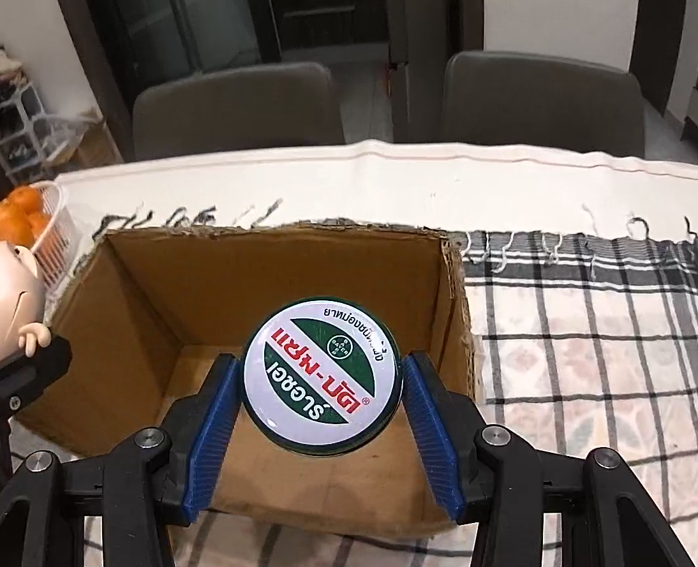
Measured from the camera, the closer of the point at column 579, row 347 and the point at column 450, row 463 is the point at column 450, row 463.
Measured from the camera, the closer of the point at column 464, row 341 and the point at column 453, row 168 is the point at column 464, row 341.
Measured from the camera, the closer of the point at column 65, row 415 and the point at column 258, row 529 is the point at column 65, row 415.
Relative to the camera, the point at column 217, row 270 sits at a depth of 246 mm.
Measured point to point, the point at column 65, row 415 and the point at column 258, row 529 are 156 mm apart.
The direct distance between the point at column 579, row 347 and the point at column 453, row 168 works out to 284 mm.
